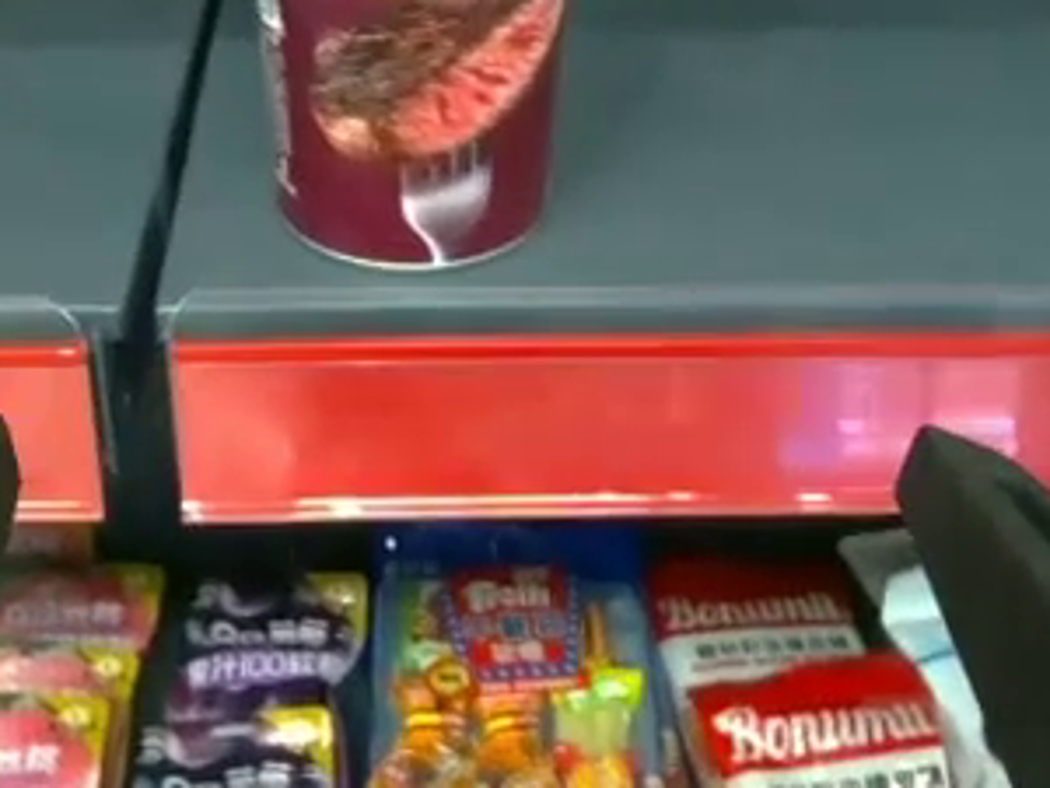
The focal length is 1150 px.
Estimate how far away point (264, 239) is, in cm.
26.6
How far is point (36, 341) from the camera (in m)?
0.249
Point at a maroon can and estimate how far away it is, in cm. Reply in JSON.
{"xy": [411, 40], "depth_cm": 22.1}
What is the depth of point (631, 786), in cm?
58.3
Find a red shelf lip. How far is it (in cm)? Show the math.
Location: (733, 422)
Endpoints: (836, 334), (838, 513)
Span in the image = √((838 - 836)² + (513 - 334)²) = 179 px
Physical span ≈ 4.0 cm
Distance = focal length · physical span / span in the image = 1150 · 4.0 / 179 = 25.7 cm
